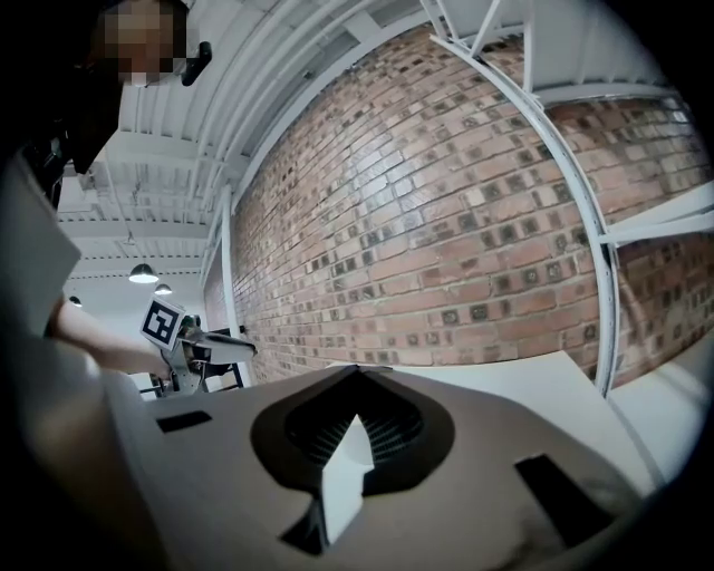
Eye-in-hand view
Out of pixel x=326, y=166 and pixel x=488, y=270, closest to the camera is pixel x=488, y=270.
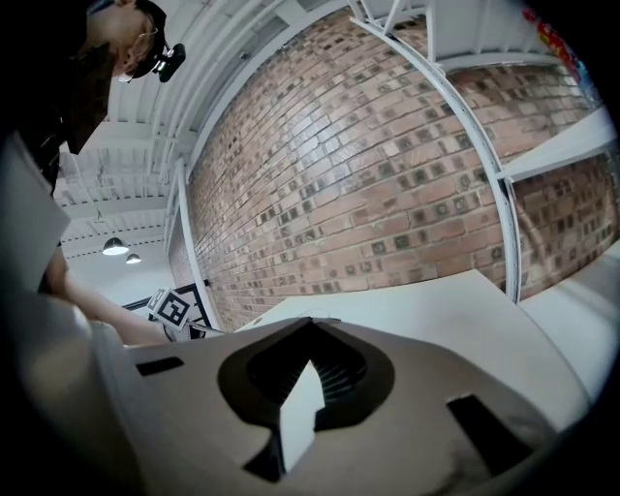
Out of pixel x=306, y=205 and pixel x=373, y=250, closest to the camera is pixel x=373, y=250.
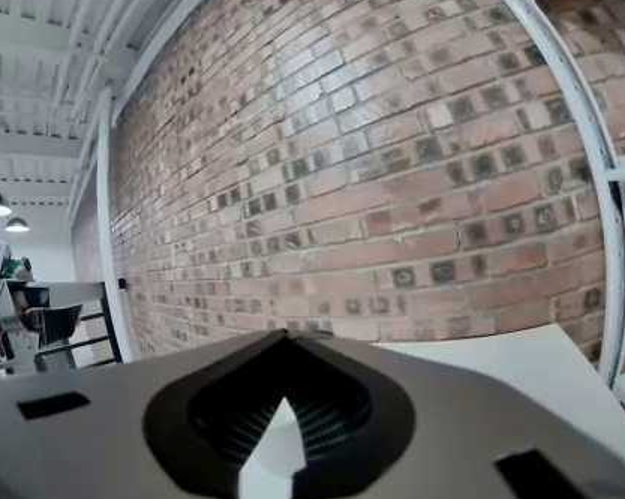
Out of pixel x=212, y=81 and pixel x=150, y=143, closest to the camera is pixel x=212, y=81.
